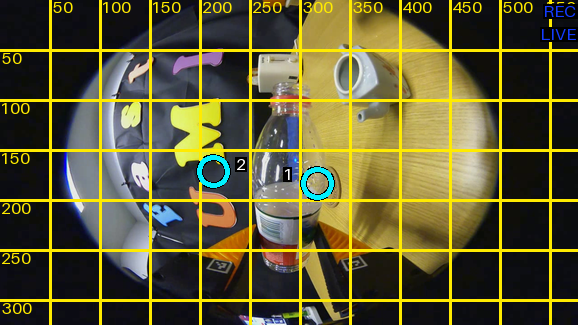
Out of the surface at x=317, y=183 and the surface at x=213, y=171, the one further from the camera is the surface at x=213, y=171.
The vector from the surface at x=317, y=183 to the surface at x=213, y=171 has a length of 0.651 m.
